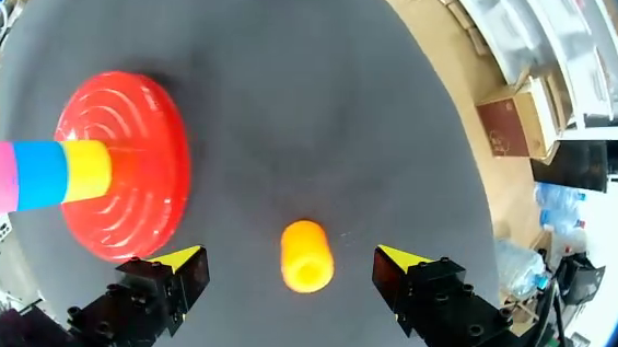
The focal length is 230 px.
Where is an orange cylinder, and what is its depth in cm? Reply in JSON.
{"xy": [307, 255], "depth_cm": 12.1}
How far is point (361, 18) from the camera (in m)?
0.16
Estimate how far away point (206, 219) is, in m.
0.17
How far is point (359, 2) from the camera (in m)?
0.16
